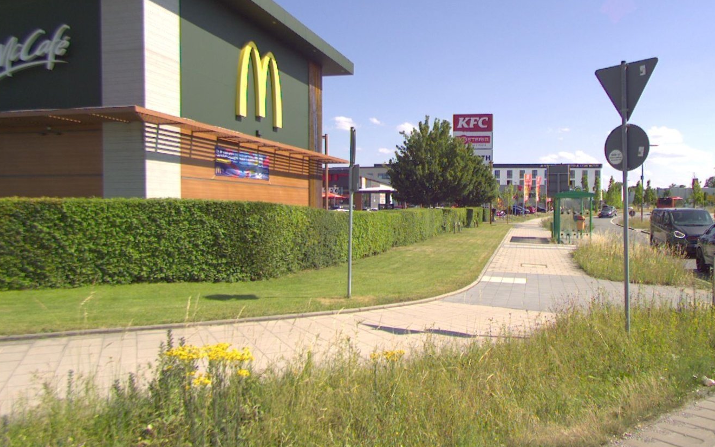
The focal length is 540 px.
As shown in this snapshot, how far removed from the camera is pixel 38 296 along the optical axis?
966cm

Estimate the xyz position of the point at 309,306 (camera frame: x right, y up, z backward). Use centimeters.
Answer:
(-73, -124, -852)

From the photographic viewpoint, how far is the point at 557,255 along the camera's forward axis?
62.1 ft

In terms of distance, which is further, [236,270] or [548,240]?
[548,240]

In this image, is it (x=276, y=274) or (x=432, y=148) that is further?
(x=432, y=148)

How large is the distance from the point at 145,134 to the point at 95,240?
6.55m

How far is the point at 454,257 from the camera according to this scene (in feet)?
57.6

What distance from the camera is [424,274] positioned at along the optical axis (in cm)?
1301

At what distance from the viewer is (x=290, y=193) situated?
83.8 ft

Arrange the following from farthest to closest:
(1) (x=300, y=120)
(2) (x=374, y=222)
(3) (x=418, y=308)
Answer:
(1) (x=300, y=120)
(2) (x=374, y=222)
(3) (x=418, y=308)

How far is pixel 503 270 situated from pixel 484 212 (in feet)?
140

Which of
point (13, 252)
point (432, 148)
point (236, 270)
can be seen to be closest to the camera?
point (13, 252)

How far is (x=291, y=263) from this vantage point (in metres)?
13.1

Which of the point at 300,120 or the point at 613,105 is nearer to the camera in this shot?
the point at 613,105

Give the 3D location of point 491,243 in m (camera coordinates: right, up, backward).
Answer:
(5.94, -0.87, -23.41)

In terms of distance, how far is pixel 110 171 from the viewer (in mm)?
17001

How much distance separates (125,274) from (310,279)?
3.71 meters

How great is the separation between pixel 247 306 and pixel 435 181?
22523 millimetres

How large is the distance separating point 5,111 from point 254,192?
871 cm

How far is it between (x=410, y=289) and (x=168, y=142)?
10.5 metres

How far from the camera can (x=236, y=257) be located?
11824mm

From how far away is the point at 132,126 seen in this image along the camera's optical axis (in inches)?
658

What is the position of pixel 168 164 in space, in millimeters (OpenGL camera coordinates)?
(-5886, 1769, -17540)
